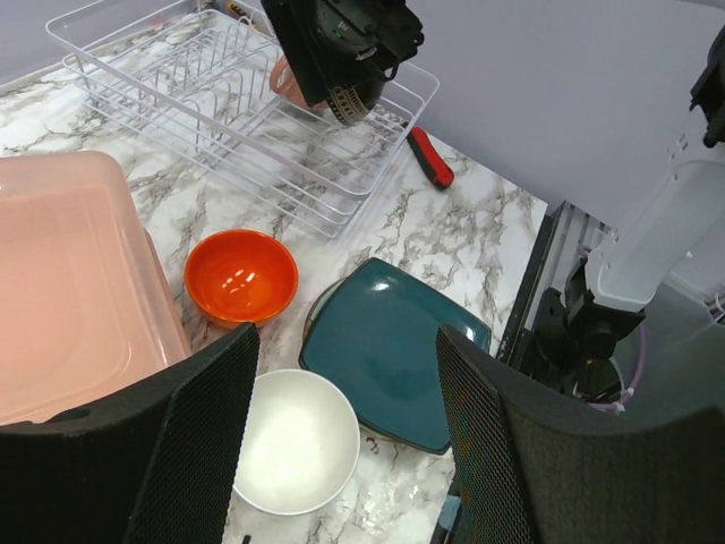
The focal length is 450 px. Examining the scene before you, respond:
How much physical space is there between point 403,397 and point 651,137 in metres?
0.534

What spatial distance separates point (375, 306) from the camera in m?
0.496

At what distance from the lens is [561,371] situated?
552 mm

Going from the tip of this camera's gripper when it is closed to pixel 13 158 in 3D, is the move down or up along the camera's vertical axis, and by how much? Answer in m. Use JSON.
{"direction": "up", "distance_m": 0.091}

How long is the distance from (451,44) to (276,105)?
0.942 feet

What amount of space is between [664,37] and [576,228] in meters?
0.289

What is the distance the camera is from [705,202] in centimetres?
35.0

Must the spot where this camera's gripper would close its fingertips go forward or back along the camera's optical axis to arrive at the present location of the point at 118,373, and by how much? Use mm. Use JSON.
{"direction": "forward", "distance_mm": 66}

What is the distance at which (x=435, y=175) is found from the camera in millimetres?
685

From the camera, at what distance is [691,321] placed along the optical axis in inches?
27.20

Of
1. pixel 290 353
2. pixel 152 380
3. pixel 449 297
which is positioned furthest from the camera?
pixel 449 297

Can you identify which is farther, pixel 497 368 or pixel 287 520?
pixel 287 520

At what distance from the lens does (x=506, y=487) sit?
0.076 m

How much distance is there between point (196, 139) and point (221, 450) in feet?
1.900

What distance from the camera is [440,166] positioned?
27.41 inches

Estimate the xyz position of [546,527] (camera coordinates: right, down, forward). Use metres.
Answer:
(0.027, 0.037, 0.066)

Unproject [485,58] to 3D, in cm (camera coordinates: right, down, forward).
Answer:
(18.3, -33.4, 67.2)

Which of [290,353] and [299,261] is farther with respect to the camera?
[299,261]

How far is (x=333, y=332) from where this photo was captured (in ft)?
1.511

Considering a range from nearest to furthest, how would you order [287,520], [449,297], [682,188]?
[682,188]
[287,520]
[449,297]

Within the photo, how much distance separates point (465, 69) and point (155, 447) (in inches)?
29.19

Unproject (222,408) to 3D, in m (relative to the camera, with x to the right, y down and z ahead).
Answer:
(-0.036, 0.033, 0.113)

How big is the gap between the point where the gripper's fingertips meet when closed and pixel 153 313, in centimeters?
14.6

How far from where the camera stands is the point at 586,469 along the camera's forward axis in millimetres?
49

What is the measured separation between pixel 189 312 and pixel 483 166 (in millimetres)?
547

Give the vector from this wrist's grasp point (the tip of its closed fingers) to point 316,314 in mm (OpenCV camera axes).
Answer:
(-45, 20, 322)

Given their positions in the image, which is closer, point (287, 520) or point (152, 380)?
point (152, 380)
